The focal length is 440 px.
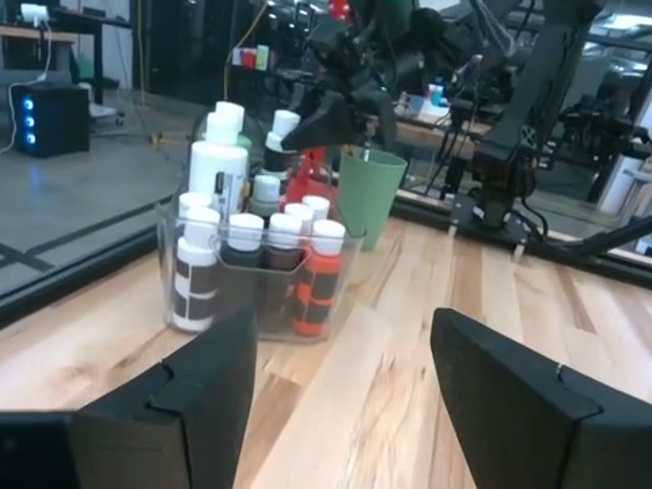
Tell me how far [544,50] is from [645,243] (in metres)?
2.104

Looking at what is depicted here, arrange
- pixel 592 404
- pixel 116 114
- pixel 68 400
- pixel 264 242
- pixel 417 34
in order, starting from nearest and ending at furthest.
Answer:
pixel 592 404 < pixel 68 400 < pixel 264 242 < pixel 417 34 < pixel 116 114

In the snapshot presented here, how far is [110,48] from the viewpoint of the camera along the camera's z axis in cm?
423.7

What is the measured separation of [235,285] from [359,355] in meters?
0.125

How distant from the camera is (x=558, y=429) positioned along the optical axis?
64 mm

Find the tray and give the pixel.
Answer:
(258, 272)

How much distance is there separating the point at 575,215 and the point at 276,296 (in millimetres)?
3503

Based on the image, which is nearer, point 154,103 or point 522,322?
point 522,322

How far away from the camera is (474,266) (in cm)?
62.2

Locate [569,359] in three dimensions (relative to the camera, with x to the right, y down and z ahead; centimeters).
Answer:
(24.6, 11.6, 44.6)

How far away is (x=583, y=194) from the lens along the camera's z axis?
11.648 feet

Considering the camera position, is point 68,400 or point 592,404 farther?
point 68,400

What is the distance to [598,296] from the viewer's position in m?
0.604

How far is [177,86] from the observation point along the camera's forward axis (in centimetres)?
456.4

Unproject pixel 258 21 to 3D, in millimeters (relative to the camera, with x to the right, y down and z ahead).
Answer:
(-644, -2132, 4189)

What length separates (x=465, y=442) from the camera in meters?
0.090

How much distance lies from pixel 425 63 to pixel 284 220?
0.305 m

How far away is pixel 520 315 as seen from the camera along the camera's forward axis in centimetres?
50.9
